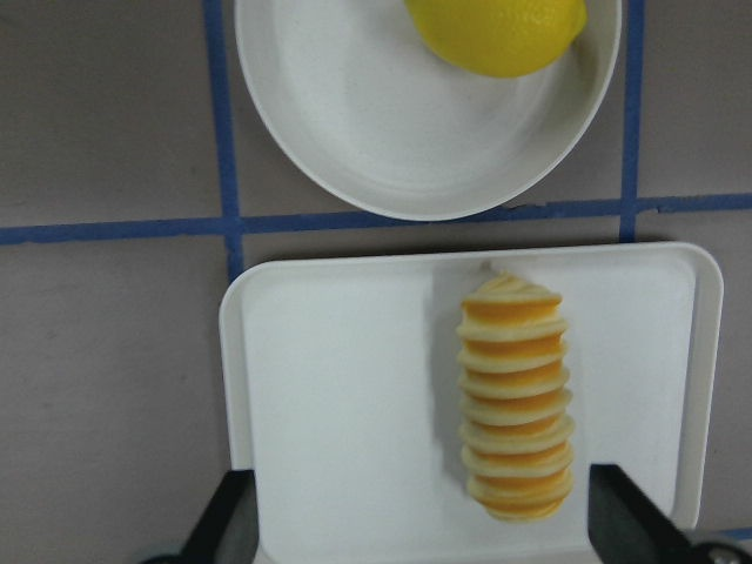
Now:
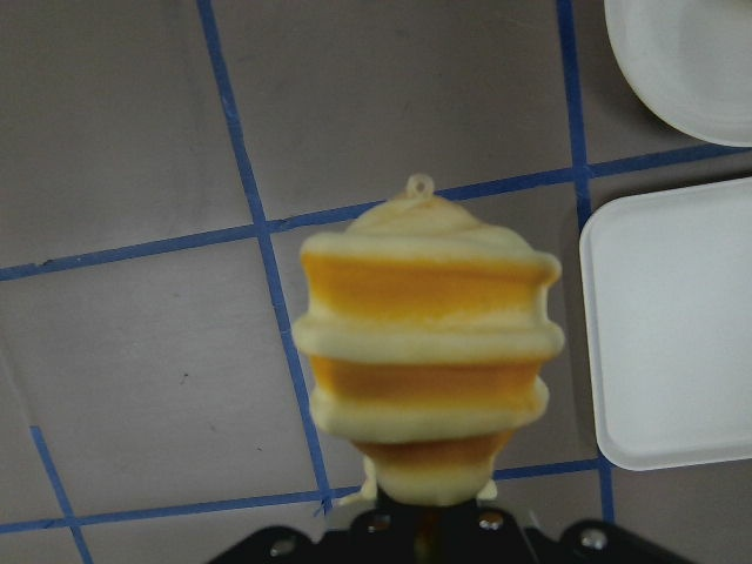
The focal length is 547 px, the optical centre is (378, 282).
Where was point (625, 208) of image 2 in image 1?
[283, 274]
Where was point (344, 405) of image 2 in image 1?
moved
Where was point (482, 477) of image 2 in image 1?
moved
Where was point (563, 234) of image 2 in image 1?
[211, 294]
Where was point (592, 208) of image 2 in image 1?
[245, 267]
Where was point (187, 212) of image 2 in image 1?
out of view
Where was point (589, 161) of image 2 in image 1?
[242, 214]
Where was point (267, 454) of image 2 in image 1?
out of view
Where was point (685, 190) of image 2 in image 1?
[345, 262]
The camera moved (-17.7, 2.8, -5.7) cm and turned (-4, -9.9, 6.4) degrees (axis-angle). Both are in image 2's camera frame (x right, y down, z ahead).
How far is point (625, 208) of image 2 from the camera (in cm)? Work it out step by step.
In image 1: (283, 274)
Lens distortion: small
With the camera's turn undone = (283, 274) rotated by (4, 9.9, -6.4) degrees = (376, 241)
Parallax in x = 376 - 625 = -249 px
Pixels from centre = 376 - 378 = -2 px
Depth = (focal length * move right - pixels from centre * move ahead) / parallax = (547 * (-17.7) - (-2) * (-5.7)) / (-249) = (-9681.9 - 11.4) / (-249) = -9693.3 / (-249) = 38.9 cm
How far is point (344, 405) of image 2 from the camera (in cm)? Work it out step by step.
In image 1: it moved, so can't triangulate
Depth by eye: about 11.1 cm
